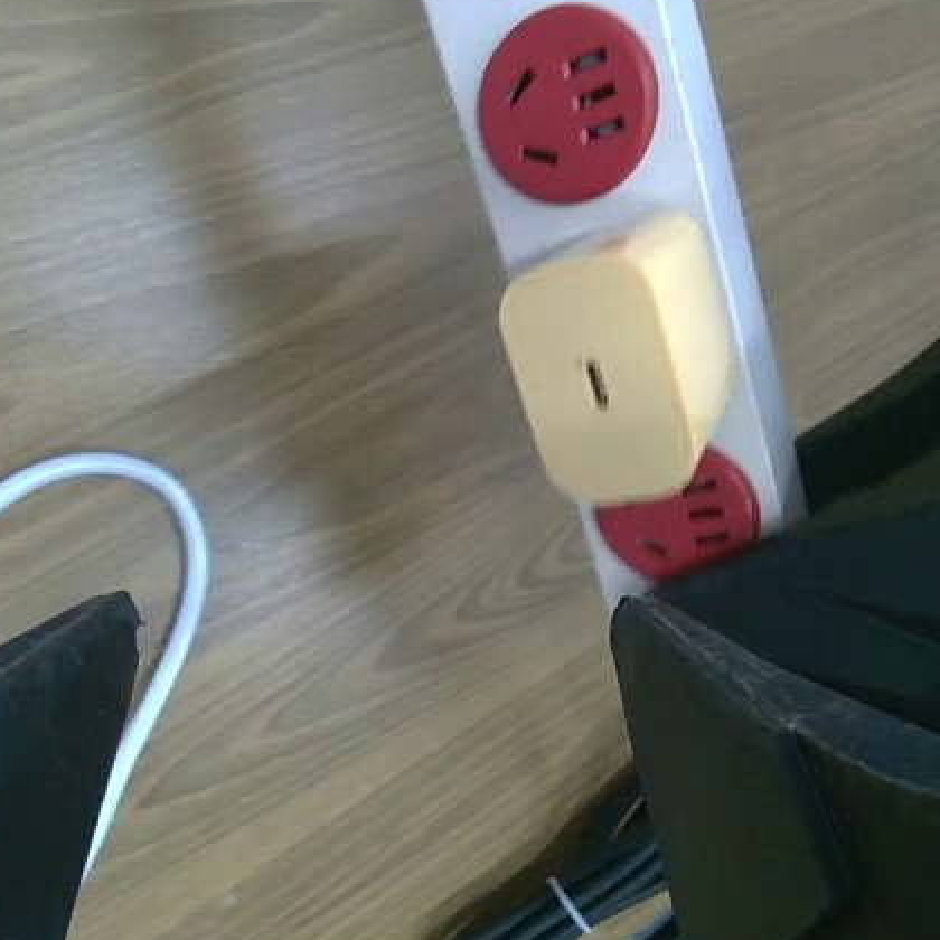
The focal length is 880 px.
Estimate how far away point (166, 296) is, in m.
0.26
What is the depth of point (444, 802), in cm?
33.5
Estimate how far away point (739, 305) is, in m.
0.18
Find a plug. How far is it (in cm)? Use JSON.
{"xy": [616, 359], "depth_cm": 14.2}
